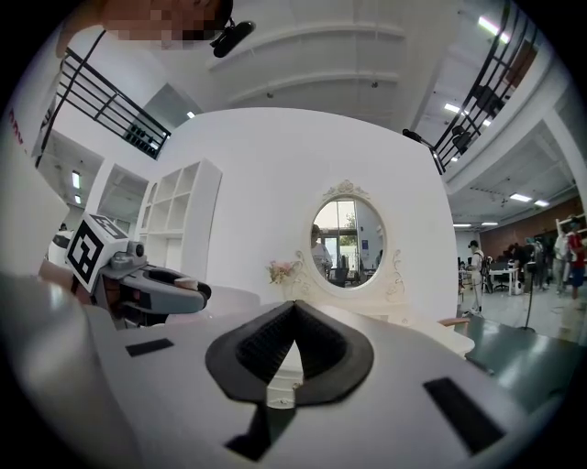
What distance separates the point at (272,126) from the camera? I need it in centimetres. Don't use digits.
one hundred seventeen centimetres
What distance separates the point at (182,225) from the camera? I need it in centimetres. Don't use digits.
ninety-five centimetres
What distance separates the point at (408,242) from the camera? I need it in centimetres. Don't use digits.
seventy-one centimetres
What distance separates the point at (377,180) from the camera? I need it in centimetres. Don't use digits.
eighty-three centimetres
What distance separates the point at (185,131) from the camera? I need it in centimetres. Don't use digits.
one hundred seventy-two centimetres
